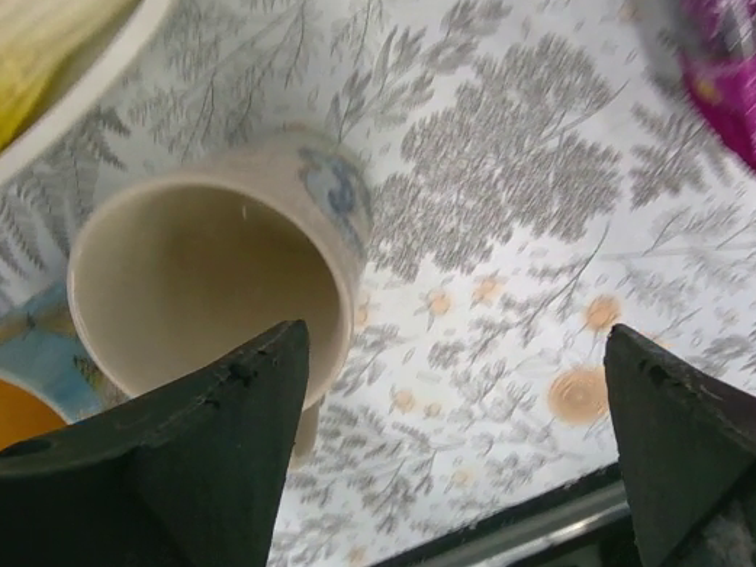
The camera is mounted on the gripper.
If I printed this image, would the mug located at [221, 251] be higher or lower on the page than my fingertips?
Higher

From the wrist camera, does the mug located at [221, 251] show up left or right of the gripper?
Left

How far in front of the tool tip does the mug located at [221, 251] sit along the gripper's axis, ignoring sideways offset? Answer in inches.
4.0 in

